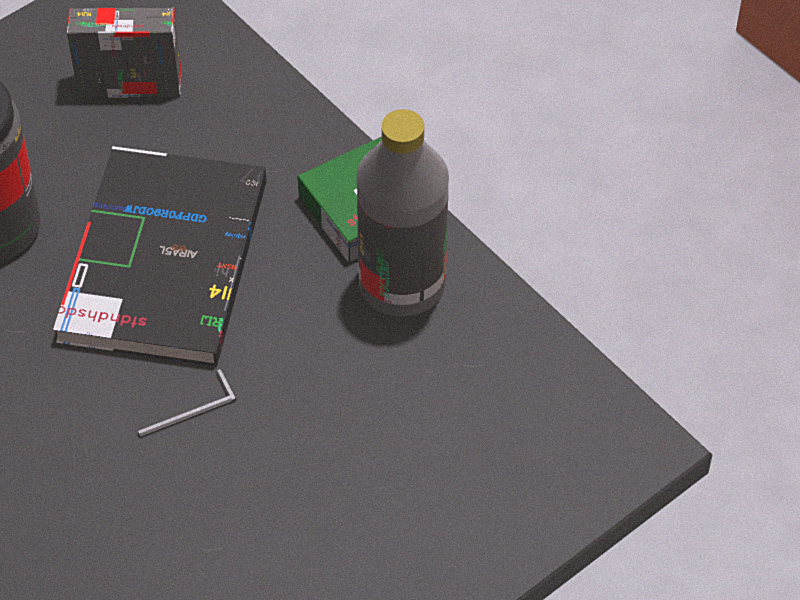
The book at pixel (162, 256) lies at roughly 1.67 m from the camera.
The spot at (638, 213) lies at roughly 2.61 m from the camera.
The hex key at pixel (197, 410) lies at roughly 1.60 m from the camera.
